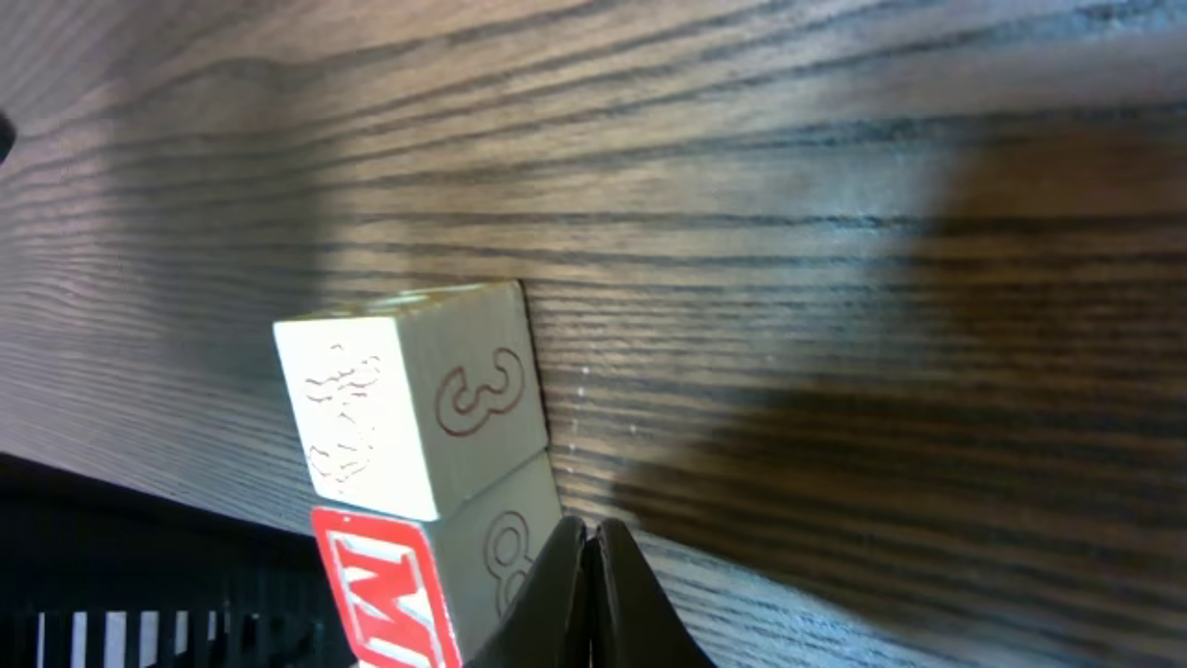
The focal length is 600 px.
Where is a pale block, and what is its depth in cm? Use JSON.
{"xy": [410, 364], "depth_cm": 8.2}
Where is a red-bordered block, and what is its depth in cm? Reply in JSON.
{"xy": [377, 555], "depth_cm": 9.4}
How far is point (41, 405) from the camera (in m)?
0.269
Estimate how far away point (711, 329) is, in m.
0.088
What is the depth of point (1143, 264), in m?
0.061
